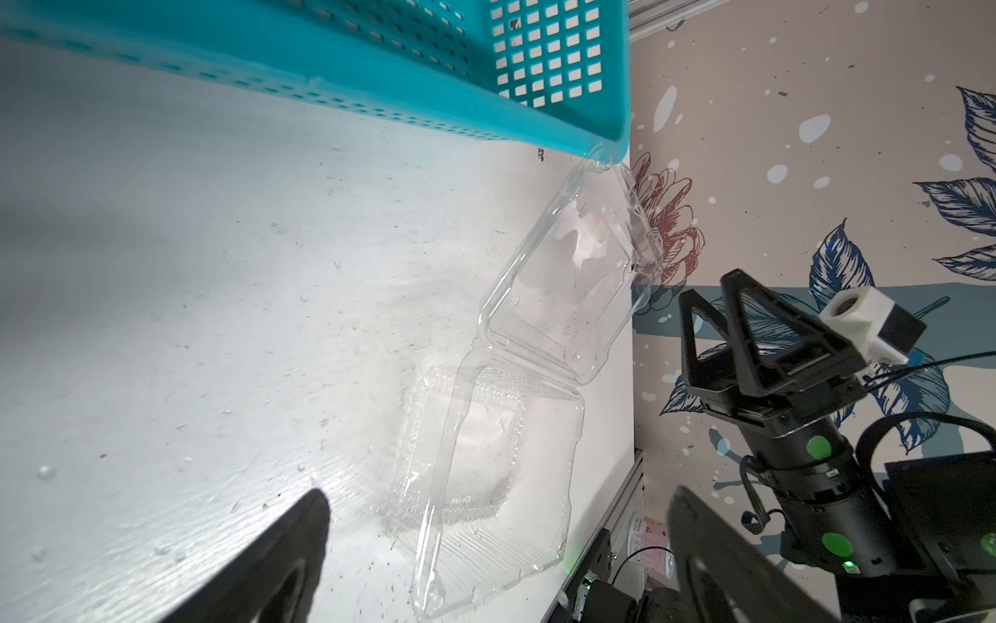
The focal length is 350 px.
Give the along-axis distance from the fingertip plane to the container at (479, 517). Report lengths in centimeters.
12.3
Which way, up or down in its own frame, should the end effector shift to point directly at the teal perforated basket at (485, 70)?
up
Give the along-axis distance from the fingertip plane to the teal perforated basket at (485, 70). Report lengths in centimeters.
25.9
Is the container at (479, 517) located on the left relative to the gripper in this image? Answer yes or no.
yes
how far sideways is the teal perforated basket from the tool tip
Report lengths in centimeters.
left 0.8
